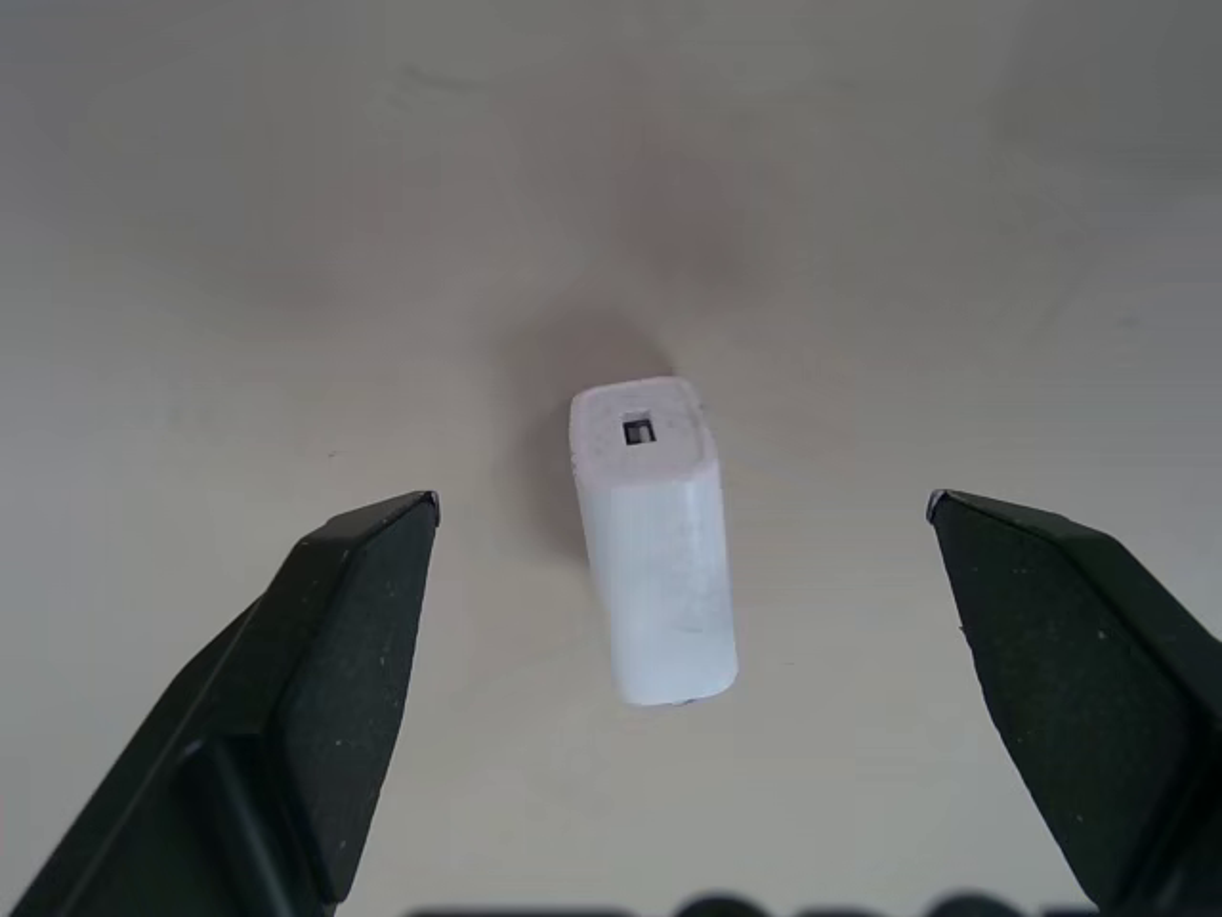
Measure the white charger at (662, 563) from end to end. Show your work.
Actual size ~ 5.8 cm
Endpoints: (631, 383), (687, 699)
Size in pixels = sqrt((687 - 631)**2 + (699 - 383)**2) = 321 px
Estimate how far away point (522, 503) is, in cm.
15.1
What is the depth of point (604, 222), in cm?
13.1
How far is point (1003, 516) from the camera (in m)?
0.087
